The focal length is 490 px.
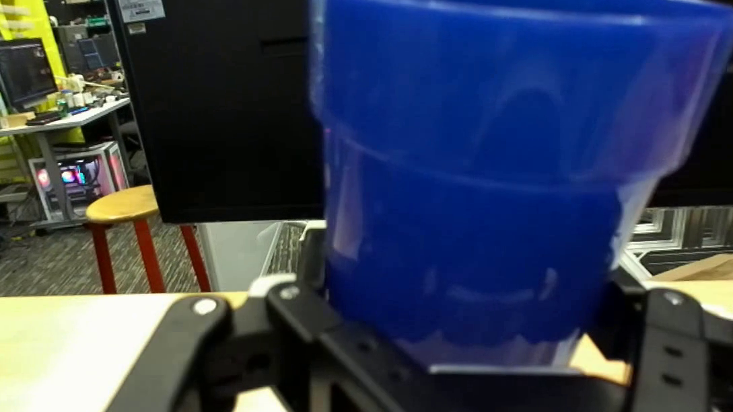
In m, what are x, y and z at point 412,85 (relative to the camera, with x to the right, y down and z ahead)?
(0.008, -0.021, 0.084)

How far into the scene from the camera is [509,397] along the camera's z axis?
3.51 inches

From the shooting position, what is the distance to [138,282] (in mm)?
2539

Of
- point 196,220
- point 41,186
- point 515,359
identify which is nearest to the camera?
point 515,359

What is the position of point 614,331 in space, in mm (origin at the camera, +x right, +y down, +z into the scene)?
(66, 33, 133)

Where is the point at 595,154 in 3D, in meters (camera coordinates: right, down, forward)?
(0.040, -0.009, 0.087)

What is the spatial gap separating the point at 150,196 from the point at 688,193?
5.923 ft

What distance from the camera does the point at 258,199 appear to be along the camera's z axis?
114.4 centimetres

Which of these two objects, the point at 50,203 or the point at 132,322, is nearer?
the point at 132,322

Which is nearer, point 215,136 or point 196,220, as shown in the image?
point 215,136

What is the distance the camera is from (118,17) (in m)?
0.999

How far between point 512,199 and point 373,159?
0.028 m

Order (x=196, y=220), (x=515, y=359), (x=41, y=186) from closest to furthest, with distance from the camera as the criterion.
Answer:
(x=515, y=359), (x=196, y=220), (x=41, y=186)

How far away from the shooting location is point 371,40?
84 millimetres

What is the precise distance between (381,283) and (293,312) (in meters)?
0.021

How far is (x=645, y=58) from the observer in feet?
0.252

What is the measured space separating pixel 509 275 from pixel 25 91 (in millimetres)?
5094

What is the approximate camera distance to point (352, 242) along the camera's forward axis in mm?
116

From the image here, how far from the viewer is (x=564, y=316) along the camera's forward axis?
0.117 metres

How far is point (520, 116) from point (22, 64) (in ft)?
17.007

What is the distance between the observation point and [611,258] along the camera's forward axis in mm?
113

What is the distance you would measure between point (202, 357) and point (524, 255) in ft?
0.220

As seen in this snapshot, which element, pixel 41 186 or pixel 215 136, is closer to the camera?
pixel 215 136
